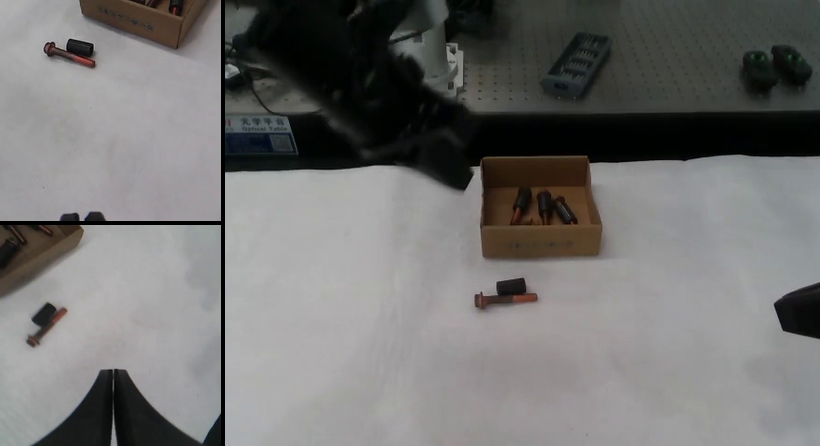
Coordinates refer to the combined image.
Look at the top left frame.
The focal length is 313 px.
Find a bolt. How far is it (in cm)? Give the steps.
Pixel: (69, 55)
Edges: (43, 47), (94, 60)
Size in the image = sqrt((94 - 43)**2 + (60 - 47)**2) = 53 px
Physical size ~ 7.4 cm
Distance = focal length * physical size / size in the image = 313 * 7.4 / 53 = 43.7 cm
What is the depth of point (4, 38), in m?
0.470
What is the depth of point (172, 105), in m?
0.383
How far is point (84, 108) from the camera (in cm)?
40.0
